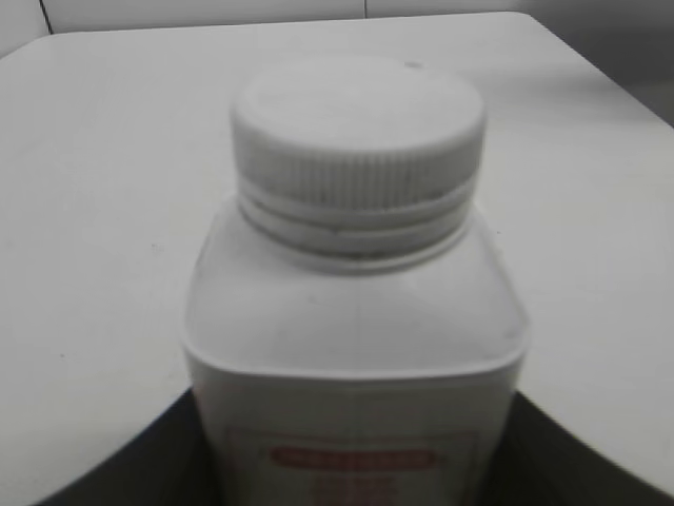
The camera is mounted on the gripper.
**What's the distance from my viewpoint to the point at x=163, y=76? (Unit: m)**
0.453 m

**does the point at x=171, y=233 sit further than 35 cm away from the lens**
nope

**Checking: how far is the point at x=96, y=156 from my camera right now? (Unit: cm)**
33.0 cm

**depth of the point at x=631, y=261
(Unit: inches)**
9.1 in

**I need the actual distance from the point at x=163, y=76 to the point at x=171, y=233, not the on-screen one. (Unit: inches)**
10.0 in

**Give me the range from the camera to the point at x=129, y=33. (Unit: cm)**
57.2 cm

